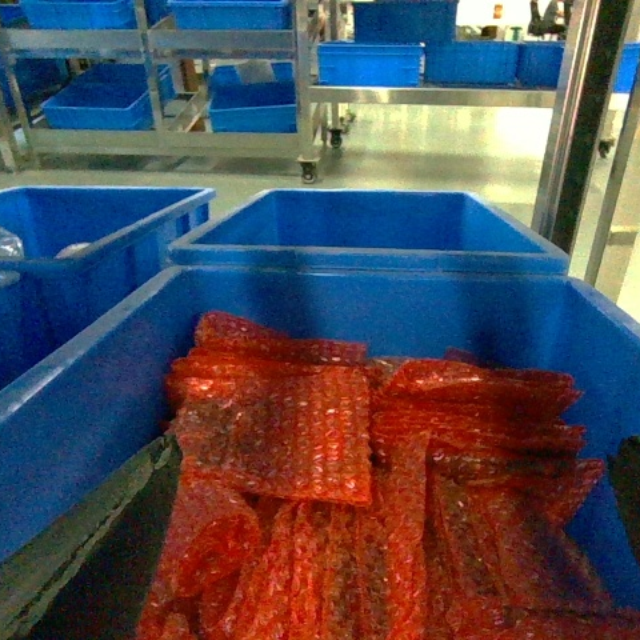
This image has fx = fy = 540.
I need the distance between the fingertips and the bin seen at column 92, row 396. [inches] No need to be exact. 10 inches
